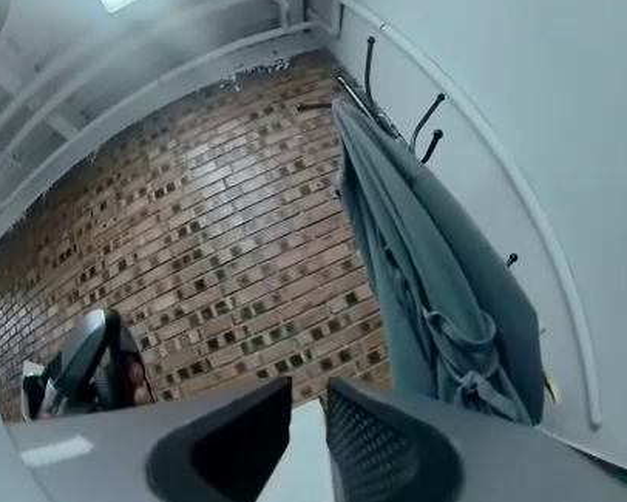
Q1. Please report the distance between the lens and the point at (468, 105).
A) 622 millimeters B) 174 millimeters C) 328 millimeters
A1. A) 622 millimeters

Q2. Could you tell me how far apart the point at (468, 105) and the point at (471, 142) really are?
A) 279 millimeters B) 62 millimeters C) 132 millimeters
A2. C) 132 millimeters

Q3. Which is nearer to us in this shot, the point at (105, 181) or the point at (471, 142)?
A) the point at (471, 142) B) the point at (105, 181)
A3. A) the point at (471, 142)

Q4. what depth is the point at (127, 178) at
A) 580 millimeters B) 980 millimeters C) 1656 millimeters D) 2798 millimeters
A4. B) 980 millimeters

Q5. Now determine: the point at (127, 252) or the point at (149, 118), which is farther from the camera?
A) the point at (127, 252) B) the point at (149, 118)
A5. B) the point at (149, 118)

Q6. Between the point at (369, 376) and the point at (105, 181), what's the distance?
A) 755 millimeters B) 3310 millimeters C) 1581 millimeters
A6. C) 1581 millimeters

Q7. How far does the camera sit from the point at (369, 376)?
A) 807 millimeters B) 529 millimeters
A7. A) 807 millimeters

